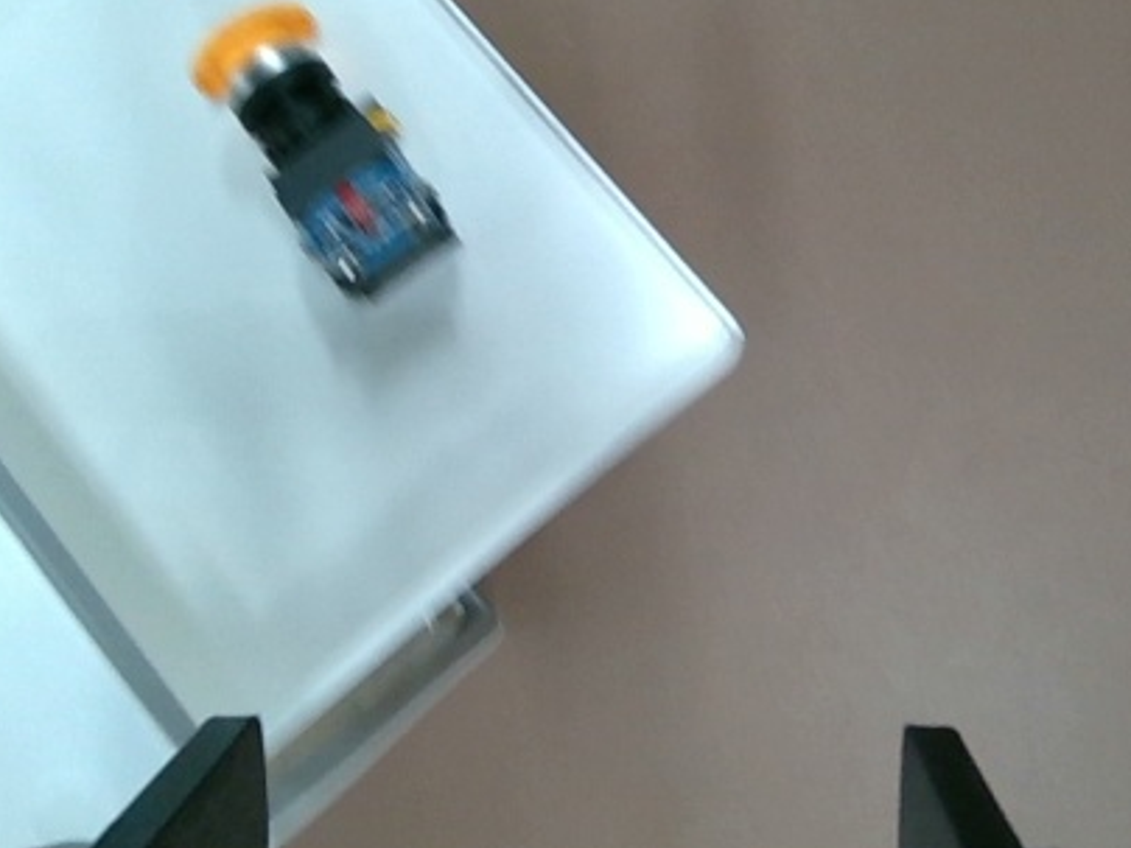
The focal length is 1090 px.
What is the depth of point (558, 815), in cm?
50.6
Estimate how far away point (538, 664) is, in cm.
51.1
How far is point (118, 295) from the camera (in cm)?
32.2
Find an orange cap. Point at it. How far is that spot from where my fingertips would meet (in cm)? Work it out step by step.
Where the fingertips would meet: at (593, 751), depth ~ 16.4 cm
Orange cap: at (281, 23), depth ~ 30.3 cm
Forward = object depth - fingertip depth = 30.3 - 16.4 = 13.9 cm
Right of the fingertips ~ -9.7 cm
Down from the fingertips ~ -15.3 cm
Distance = sqrt(forward**2 + right**2 + down**2) = sqrt(13.9**2 + (-9.7)**2 + (-15.3)**2) = 22.8 cm
